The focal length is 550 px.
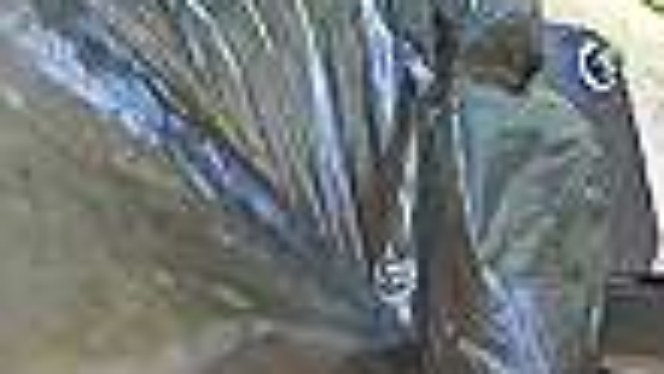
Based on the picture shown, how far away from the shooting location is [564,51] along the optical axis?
0.599m

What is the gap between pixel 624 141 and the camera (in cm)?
61.9

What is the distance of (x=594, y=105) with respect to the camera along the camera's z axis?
0.598m

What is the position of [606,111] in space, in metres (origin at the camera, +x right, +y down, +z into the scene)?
(0.291, -0.080, 0.608)

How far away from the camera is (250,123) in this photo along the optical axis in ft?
0.445

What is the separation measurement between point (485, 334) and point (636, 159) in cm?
56.1

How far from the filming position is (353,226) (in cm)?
13.8

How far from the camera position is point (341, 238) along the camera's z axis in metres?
0.137

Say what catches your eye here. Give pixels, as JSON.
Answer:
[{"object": "trash bag", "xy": [75, 238]}]

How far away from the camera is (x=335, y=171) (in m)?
0.139

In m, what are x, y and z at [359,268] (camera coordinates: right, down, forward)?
(0.007, 0.020, 0.136)

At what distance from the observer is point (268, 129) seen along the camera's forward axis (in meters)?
0.136
